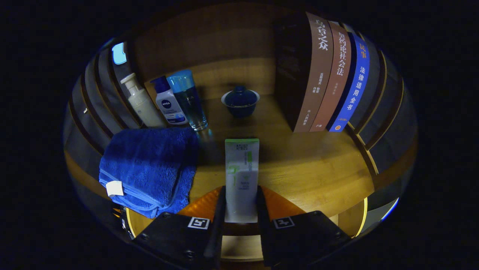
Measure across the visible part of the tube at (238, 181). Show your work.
Real size ≈ 3.3 cm
Endpoints: (225, 181), (258, 181)
Apparent size = 258 - 225 = 33 px
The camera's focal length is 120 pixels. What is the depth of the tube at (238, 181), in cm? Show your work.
Distance from the camera = focal length × real size / apparent size = 120 × 3.3 / 33 = 12.0 cm
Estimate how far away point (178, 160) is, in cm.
14.1
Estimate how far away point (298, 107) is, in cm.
17.9
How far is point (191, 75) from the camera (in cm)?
15.2
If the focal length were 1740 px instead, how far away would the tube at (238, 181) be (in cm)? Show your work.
Distance from the camera = focal length × real size / apparent size = 1740 × 3.3 / 33 = 174.0 cm
